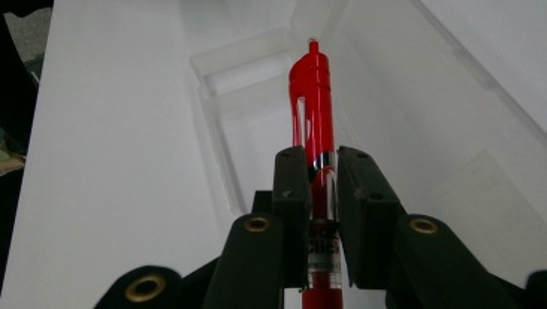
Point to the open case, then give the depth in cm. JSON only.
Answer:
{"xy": [271, 120], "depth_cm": 20.9}

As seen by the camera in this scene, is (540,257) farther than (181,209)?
No

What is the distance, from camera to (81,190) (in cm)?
20.1

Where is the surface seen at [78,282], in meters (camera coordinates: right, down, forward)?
(-0.102, 0.067, 0.174)

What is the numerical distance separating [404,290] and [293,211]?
0.090 ft

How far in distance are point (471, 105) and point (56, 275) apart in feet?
0.844

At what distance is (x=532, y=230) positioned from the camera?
0.141 m

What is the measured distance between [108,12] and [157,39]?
0.219 feet

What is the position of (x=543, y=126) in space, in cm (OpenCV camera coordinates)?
(15.8, -1.7, 18.1)

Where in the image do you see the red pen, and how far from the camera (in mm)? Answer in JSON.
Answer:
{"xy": [313, 112], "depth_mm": 98}

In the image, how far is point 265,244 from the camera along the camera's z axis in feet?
0.202

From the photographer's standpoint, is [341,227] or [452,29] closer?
[341,227]

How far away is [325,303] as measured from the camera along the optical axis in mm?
80

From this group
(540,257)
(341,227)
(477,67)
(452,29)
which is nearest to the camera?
(341,227)

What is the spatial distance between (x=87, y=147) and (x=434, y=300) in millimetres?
224

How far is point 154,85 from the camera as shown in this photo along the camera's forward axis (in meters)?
0.237

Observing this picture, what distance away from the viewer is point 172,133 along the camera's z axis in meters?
0.214

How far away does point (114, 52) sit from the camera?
10.24 inches

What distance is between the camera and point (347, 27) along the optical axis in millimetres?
226
